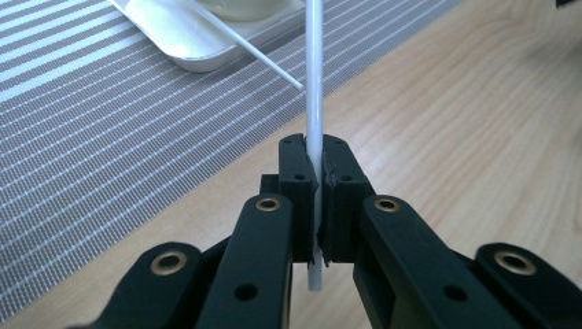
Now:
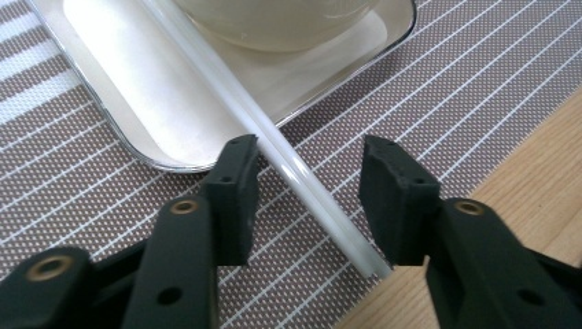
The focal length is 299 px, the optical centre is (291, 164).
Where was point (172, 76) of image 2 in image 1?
[186, 35]
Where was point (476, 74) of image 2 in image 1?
[361, 27]
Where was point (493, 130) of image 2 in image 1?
[369, 50]
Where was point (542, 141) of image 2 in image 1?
[398, 54]
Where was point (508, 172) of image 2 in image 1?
[377, 67]
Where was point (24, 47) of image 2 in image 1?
[103, 29]
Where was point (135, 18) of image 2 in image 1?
[164, 12]
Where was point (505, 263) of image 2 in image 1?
on the gripper
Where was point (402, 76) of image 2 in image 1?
hidden
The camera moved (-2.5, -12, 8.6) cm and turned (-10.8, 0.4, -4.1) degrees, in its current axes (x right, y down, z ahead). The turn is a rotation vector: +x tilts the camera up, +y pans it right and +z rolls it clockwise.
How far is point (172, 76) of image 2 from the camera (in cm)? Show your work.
In image 1: (186, 35)
Lens distortion: small
With the camera's turn undone = (186, 35) rotated by (10.8, -0.4, 4.1) degrees = (184, -48)
Shift in y = -48 − 76 = -124 px
Pixels from centre = -48 − 164 = -212 px
Depth = (focal length × move down − pixels from centre × move ahead) / shift = (299 × (-12) − (-212) × 8.6) / (-124) = (-3588 − (-1823.2)) / (-124) = -1764.8 / (-124) = 14.2 cm
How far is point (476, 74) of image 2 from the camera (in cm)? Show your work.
In image 1: (361, 27)
Lens distortion: small
With the camera's turn undone = (361, 27) rotated by (10.8, -0.4, 4.1) degrees = (379, -42)
Shift in y = -42 − 74 = -116 px
Pixels from centre = -42 − 164 = -206 px
Depth = (focal length × move down − pixels from centre × move ahead) / shift = (299 × (-12) − (-206) × 8.6) / (-116) = (-3588 − (-1771.6)) / (-116) = -1816.4 / (-116) = 15.7 cm
